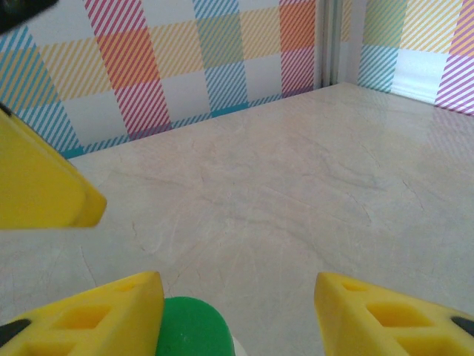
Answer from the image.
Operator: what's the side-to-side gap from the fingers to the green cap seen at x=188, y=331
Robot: 0.6in left
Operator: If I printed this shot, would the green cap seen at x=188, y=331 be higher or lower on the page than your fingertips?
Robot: lower
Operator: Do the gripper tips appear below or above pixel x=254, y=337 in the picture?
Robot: above
